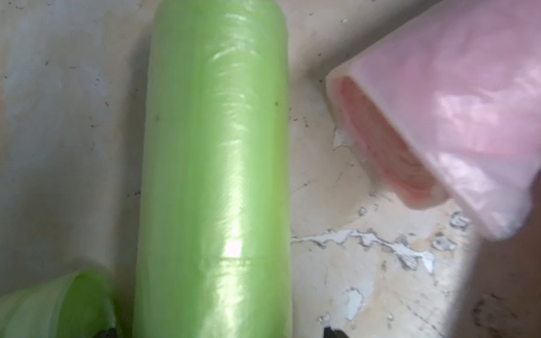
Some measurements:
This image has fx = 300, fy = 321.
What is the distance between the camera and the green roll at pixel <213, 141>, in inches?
3.3

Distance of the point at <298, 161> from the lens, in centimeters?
12.8

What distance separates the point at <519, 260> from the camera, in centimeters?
12.3

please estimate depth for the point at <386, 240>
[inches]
4.9

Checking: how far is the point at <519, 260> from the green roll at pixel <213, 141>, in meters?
0.120

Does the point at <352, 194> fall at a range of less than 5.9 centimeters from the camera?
no

